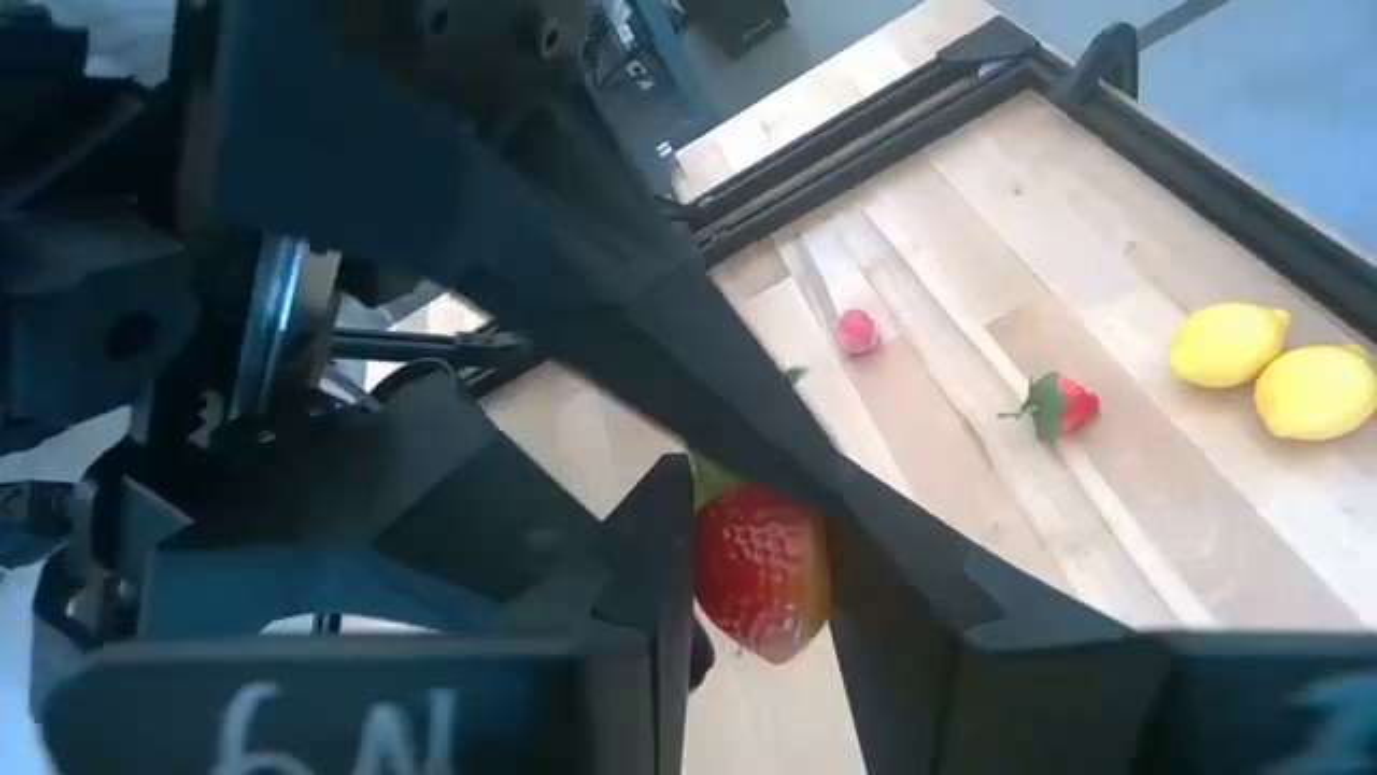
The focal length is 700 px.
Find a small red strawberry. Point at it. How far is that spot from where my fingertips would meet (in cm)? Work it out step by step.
Where the fingertips would meet: pixel (756, 507), depth ≈ 10.9 cm
Small red strawberry: pixel (1063, 405), depth ≈ 39.0 cm
Ahead = object depth − fingertip depth = 39.0 − 10.9 = 28.1 cm
Right of the fingertips ≈ 20.1 cm
Down from the fingertips ≈ -0.9 cm
Total distance = √(ahead² + right² + down²) = √(28.1² + 20.1² + (-0.9)²) = 34.6 cm
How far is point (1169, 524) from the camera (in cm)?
35.4
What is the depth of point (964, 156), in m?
0.56
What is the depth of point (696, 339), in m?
0.10
